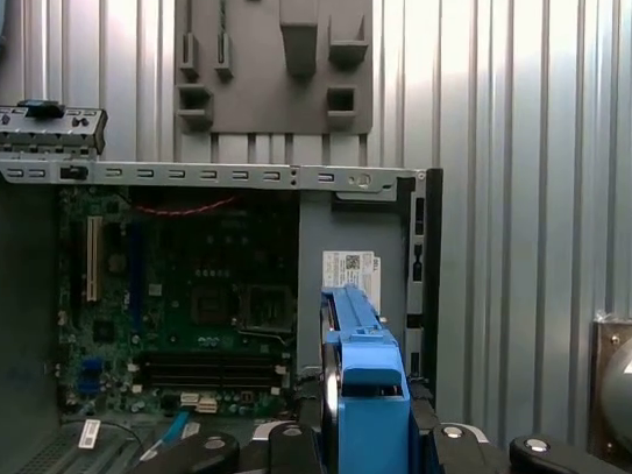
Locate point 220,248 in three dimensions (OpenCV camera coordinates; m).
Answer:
(-0.098, 0.012, 0.477)

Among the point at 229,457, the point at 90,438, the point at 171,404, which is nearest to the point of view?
the point at 229,457

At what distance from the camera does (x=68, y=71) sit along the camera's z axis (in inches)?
19.16

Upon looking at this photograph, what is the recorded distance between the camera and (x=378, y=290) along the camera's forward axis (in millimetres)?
339

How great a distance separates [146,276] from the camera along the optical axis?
18.87 inches

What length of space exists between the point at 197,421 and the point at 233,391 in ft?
0.174

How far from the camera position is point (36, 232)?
43.8 cm

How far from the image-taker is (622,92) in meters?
0.490

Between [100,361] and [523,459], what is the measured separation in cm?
47.0

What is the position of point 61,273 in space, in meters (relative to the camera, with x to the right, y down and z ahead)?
(-0.263, 0.037, 0.478)

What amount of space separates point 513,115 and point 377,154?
0.155m

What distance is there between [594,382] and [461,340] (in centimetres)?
15.6

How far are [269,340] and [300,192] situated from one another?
206 mm

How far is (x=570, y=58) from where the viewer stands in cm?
48.8

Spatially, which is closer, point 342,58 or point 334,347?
point 334,347

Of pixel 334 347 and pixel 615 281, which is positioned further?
pixel 615 281

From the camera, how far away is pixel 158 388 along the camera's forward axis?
0.482 metres

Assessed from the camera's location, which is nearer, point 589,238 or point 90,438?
point 90,438

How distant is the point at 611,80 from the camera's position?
49.0cm

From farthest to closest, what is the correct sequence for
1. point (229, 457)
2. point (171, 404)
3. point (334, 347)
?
point (171, 404) > point (334, 347) > point (229, 457)

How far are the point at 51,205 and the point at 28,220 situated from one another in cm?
5.2

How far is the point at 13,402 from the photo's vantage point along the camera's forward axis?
1.357ft

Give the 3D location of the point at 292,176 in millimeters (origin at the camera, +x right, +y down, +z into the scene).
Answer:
(-16, -42, 321)
